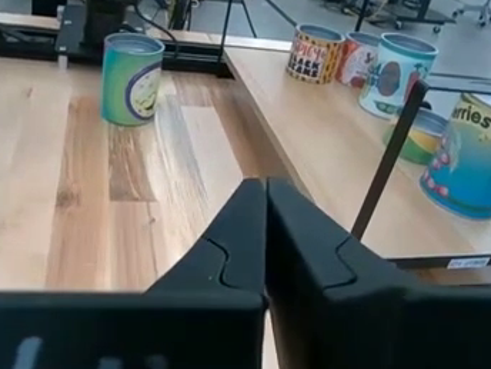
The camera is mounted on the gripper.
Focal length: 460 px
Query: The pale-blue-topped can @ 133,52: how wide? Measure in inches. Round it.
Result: 2 in
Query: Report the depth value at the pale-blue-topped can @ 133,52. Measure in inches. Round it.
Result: 19 in
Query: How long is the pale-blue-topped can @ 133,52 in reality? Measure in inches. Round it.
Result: 4 in
